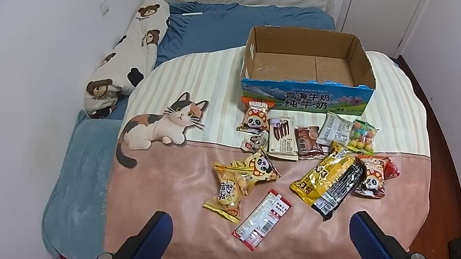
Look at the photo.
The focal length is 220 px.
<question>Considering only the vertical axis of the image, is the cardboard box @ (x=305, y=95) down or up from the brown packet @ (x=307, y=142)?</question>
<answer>Up</answer>
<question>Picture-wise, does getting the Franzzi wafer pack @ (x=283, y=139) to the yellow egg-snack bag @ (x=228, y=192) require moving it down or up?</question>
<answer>Down</answer>
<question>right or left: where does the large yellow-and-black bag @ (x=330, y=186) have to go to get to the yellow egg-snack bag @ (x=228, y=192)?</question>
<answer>Left</answer>
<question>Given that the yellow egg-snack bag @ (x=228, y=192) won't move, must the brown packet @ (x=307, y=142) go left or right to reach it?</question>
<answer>Left</answer>
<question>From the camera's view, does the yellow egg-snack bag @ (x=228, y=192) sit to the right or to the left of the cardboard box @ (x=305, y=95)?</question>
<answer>Left</answer>
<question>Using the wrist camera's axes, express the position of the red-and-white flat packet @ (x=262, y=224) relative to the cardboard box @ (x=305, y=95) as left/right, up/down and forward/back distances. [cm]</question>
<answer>Left by 10.8 centimeters / down by 30.8 centimeters / back by 4.3 centimeters</answer>
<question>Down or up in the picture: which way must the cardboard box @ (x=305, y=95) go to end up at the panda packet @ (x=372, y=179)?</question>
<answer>Down</answer>
